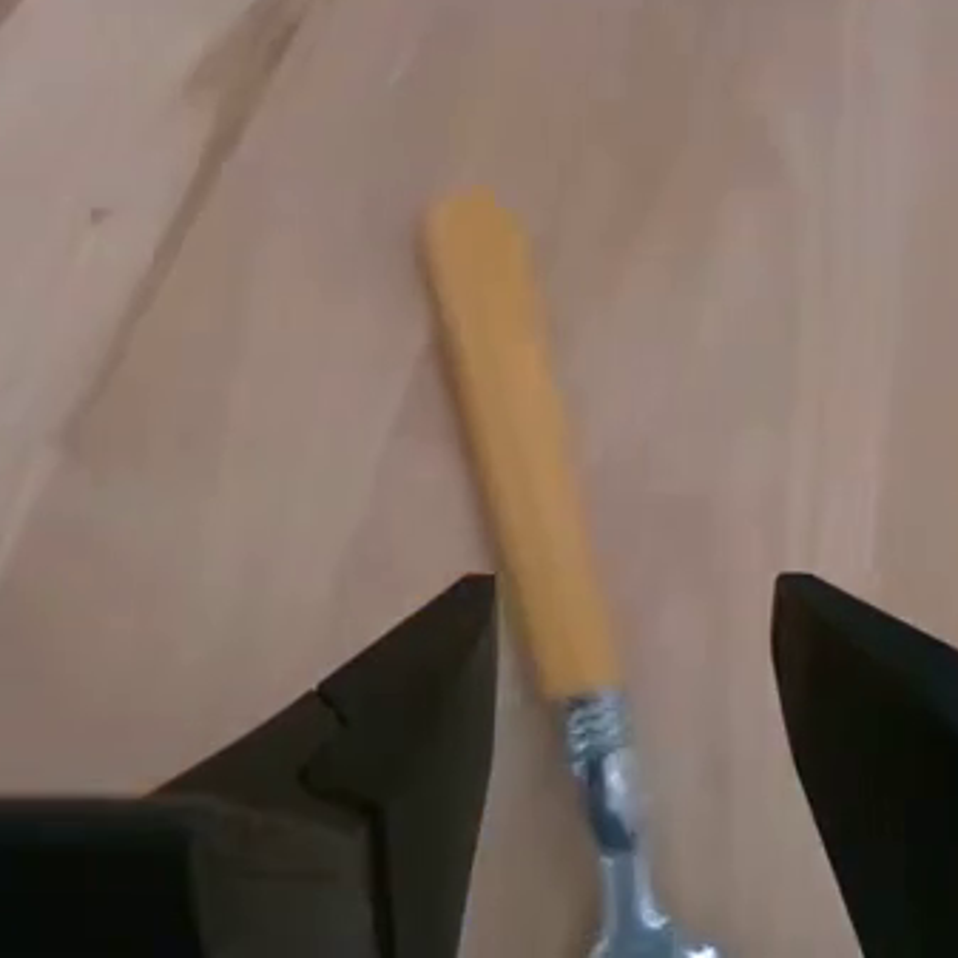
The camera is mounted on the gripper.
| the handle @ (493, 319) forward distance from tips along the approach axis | 6.7 cm |
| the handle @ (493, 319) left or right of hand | Left |
